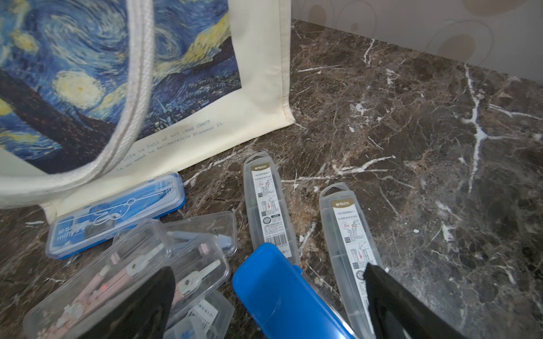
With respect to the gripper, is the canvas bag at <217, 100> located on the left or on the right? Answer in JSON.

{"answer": "left"}

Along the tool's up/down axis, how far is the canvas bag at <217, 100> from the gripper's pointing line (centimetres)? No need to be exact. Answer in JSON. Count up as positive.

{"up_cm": 5}

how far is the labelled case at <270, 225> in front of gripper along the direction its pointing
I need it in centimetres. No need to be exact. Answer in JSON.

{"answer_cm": 9}

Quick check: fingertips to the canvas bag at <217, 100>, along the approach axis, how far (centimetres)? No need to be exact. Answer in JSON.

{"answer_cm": 20}

